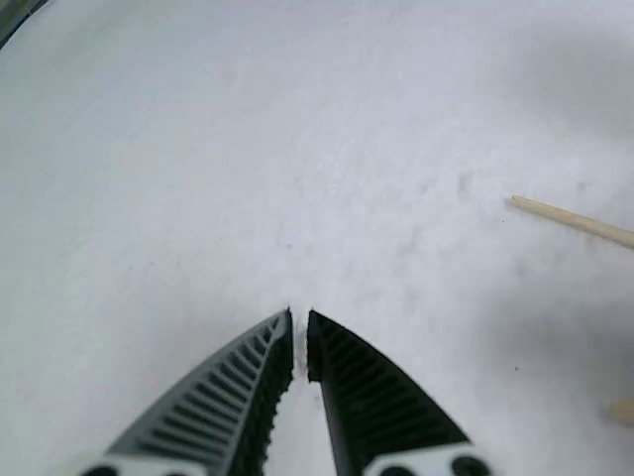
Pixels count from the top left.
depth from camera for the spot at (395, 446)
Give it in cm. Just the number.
8.4
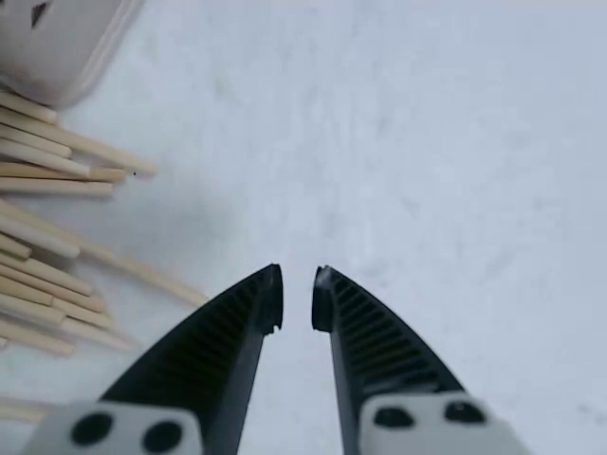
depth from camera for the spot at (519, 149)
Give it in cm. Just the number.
19.2
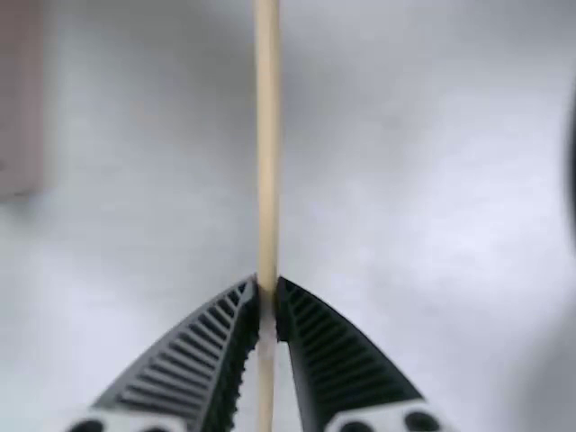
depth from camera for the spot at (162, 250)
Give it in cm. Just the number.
19.4
